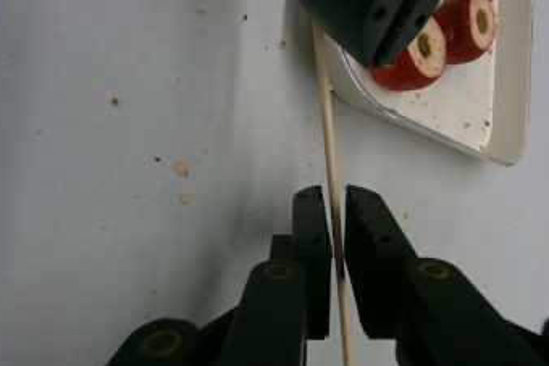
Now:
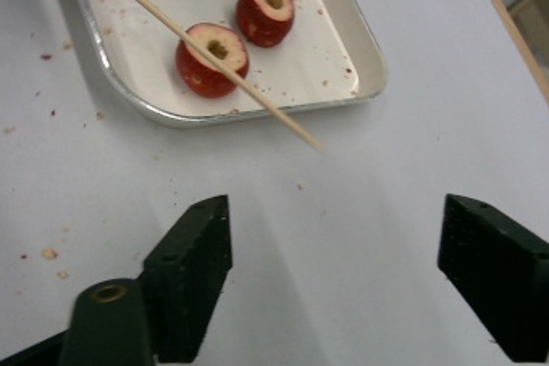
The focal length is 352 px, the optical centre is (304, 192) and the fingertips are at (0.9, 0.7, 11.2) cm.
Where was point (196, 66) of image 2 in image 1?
[403, 52]
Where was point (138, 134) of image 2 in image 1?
[304, 84]
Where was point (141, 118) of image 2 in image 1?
[312, 68]
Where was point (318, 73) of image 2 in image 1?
[466, 112]
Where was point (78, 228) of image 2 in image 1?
[216, 155]
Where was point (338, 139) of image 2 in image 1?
[450, 184]
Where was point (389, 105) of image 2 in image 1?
[498, 175]
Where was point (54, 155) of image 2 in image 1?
[227, 63]
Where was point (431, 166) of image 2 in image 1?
[501, 251]
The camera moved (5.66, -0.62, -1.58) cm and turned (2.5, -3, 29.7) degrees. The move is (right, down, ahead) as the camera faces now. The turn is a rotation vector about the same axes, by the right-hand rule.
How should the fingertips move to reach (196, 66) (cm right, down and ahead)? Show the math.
In image 1: (403, 52)
Lens distortion: small
With the camera's turn undone = (403, 52) rotated by (-2.5, 3, -29.7) degrees = (342, 33)
Shift in x = 342 - 196 = 146 px
Pixels from centre = 342 - 304 = 38 px
Depth = (focal length * move right - pixels from centre * move ahead) / shift = (352 * 5.66 - 38 * (-1.58)) / 146 = (1992.32 - (-60.04)) / 146 = 2052.36 / 146 = 14.1 cm
Right of the camera = (x - centre x) * depth / focal length = (196 - 304) * 14.1 / 352 = -4.3 cm
Down from the camera = (y - centre y) * depth / focal length = (66 - 192) * 14.1 / 352 = -5.0 cm
From the fingertips = (right, down, depth) - fingertips = (-4.3, -5.0, 14.1) - (0.9, 0.7, 11.2) = (-5.2, -5.7, 2.9) cm
Between the fingers? no
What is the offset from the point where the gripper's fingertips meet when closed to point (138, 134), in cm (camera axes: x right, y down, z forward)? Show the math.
In image 1: (304, 84)
Lens distortion: small
With the camera's turn undone = (304, 84) rotated by (-2.5, 3, -29.7) degrees = (273, 109)
Shift in x = 273 - 138 = 135 px
Pixels from centre = 273 - 304 = -31 px
Depth = (focal length * move right - pixels from centre * move ahead) / shift = (352 * 5.66 - (-31) * (-1.58)) / 135 = (1992.32 - 48.98) / 135 = 1943.34 / 135 = 14.4 cm
Right of the camera = (x - centre x) * depth / focal length = (138 - 304) * 14.4 / 352 = -6.8 cm
Down from the camera = (y - centre y) * depth / focal length = (134 - 192) * 14.4 / 352 = -2.4 cm
From the fingertips = (right, down, depth) - fingertips = (-6.8, -2.4, 14.4) - (0.9, 0.7, 11.2) = (-7.7, -3.1, 3.2) cm
Between the fingers? no
